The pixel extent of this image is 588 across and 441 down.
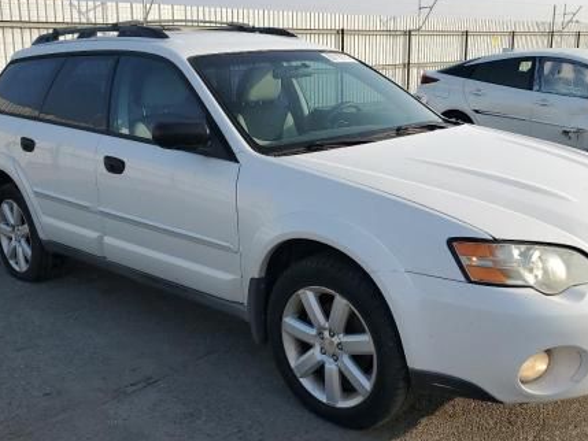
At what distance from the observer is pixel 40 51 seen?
525 cm

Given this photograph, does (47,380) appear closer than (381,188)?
No

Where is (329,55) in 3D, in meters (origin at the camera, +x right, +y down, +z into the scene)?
(0.22, -1.03, 4.61)

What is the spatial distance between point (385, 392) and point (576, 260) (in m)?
0.91

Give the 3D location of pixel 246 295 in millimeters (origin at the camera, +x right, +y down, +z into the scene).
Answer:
(-232, 363, 3584)

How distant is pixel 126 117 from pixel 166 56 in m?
0.46

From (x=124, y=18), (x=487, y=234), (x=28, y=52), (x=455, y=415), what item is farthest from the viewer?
(x=124, y=18)

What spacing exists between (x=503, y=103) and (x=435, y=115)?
17.8 ft

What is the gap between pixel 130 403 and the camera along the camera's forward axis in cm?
354

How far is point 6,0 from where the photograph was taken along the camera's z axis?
11.8 m

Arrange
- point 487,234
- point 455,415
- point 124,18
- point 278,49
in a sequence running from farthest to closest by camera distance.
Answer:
point 124,18 > point 278,49 > point 455,415 > point 487,234

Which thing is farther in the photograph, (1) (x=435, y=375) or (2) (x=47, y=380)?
(2) (x=47, y=380)

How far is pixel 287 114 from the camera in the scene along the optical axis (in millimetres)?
3900

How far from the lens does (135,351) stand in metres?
4.15

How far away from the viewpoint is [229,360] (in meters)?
3.99

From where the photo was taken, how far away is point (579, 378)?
2759 millimetres

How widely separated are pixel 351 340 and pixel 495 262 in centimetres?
73

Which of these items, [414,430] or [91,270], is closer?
[414,430]

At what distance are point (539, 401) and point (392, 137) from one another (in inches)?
65.3

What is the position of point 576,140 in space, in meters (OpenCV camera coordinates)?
(3.52, -1.00, 9.09)

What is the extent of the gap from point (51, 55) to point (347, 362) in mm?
3230

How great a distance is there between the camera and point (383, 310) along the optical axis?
293 centimetres

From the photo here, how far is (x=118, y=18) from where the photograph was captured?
1343cm
